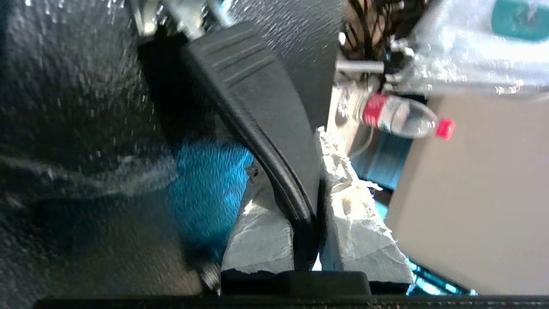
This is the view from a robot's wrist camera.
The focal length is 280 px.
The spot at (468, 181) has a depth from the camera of 52 centimetres.
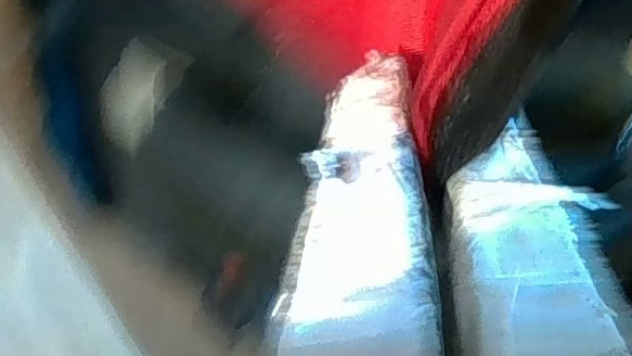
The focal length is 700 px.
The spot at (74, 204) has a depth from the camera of 62 centimetres.
